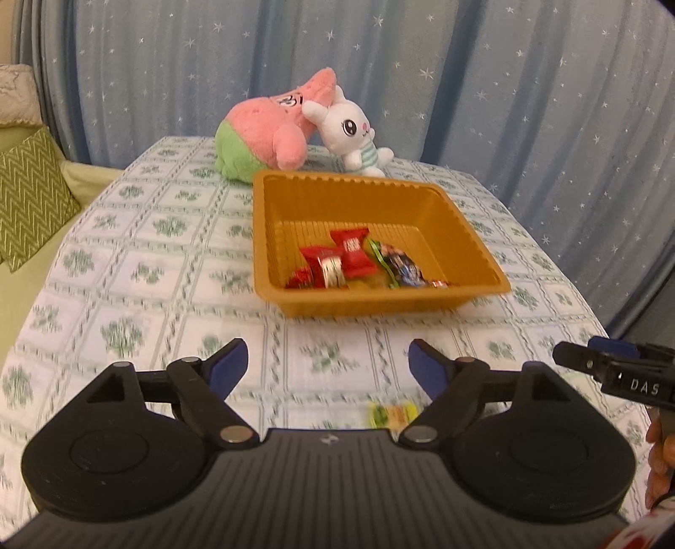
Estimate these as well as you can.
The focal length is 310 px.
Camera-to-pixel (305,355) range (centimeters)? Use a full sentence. Measured from the camera, pixel (305,355) is 28.2 centimeters away.
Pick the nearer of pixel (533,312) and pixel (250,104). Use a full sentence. When pixel (533,312) and pixel (250,104) are compared by distance to the camera, the closer is pixel (533,312).
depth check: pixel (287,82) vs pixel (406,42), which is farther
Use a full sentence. Out of pixel (287,82) and pixel (406,42), the one further from the camera is pixel (287,82).
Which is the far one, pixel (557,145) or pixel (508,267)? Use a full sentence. Measured from the camera, the farther of pixel (557,145) and pixel (508,267) is pixel (557,145).
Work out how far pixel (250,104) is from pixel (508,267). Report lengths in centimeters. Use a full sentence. A string stretched from pixel (250,104) to pixel (508,267) would measure 48.9 centimeters.
